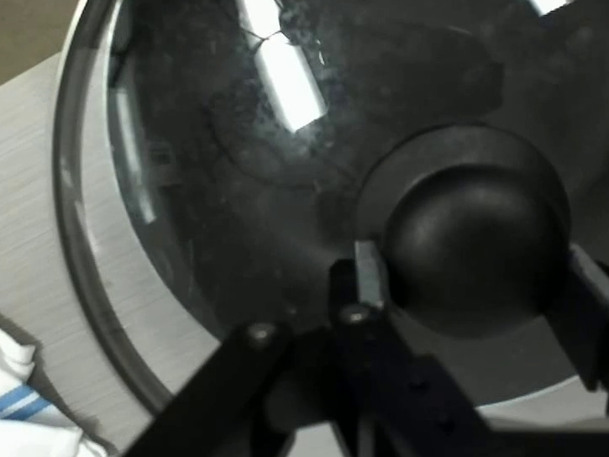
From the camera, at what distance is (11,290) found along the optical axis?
0.379 meters

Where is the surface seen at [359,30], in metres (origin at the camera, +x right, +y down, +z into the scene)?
(0.017, -0.060, 0.186)

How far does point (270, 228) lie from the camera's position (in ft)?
0.683

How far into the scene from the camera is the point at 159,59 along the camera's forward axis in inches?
7.72

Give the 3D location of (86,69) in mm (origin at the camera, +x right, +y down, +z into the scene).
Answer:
(-68, -50, 198)

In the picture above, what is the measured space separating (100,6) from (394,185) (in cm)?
10.8

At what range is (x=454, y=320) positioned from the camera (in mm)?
150

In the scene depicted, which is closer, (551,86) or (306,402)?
(306,402)

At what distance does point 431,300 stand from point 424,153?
0.037 meters

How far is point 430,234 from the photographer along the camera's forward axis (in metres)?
0.145

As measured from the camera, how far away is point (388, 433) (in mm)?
92

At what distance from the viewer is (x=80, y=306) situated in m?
0.212

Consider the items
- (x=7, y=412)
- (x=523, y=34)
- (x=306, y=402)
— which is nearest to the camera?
(x=306, y=402)

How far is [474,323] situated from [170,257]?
0.110 m

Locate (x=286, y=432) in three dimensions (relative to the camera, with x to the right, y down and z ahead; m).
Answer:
(-0.003, 0.039, 0.119)

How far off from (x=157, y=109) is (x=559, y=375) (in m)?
0.162

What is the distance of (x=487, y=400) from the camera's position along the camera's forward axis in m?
0.217

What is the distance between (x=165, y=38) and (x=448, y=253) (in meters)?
0.112

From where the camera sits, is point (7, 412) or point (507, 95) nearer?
point (507, 95)

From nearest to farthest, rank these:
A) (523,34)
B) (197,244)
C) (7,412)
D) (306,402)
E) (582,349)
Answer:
(306,402) → (582,349) → (523,34) → (197,244) → (7,412)

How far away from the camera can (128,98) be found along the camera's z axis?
0.659ft

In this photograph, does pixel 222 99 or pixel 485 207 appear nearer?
pixel 485 207

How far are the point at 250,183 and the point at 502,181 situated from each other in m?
0.089
